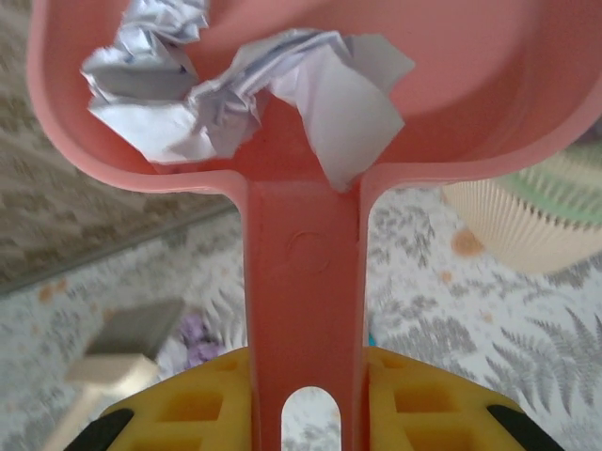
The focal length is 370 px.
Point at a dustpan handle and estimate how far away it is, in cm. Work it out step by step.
Pixel: (304, 246)
Edges: (247, 317), (363, 315)
Size in the image = sqrt((363 - 247)^2 + (317 - 315)^2) = 116 px
Physical size ≈ 2.3 cm
Depth = focal length * physical size / size in the image = 370 * 2.3 / 116 = 7.3 cm
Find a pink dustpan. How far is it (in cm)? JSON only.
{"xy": [502, 88], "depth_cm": 10.3}
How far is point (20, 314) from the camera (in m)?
0.705
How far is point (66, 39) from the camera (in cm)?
9.5
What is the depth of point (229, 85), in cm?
8.8
